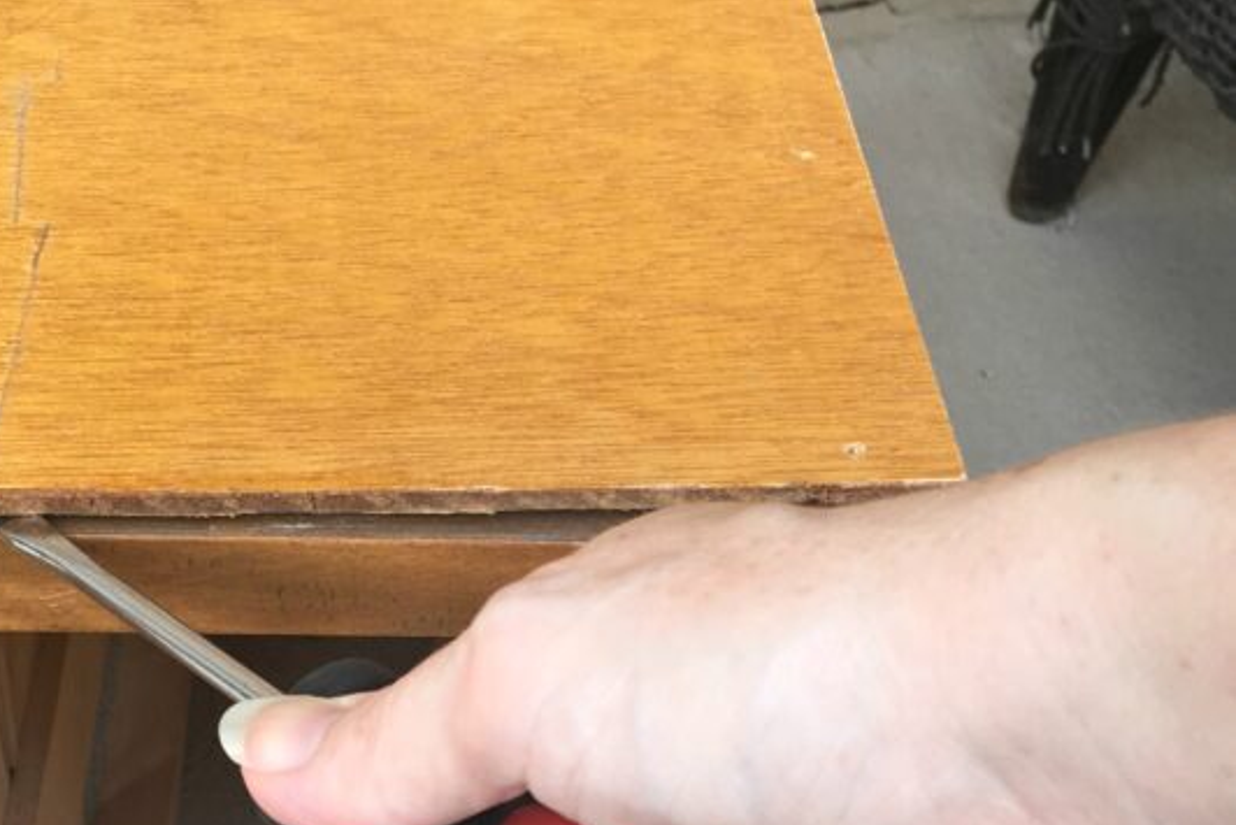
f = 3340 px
In this picture, how far from the camera is the metal screwdriver shaft? Give it in m. Reply in plain English.
0.602 metres, roughly.
To grasp the metal screwdriver shaft, what opening width is needed? Give it in m. Reply in plain English.
It's about 0.005 metres across.
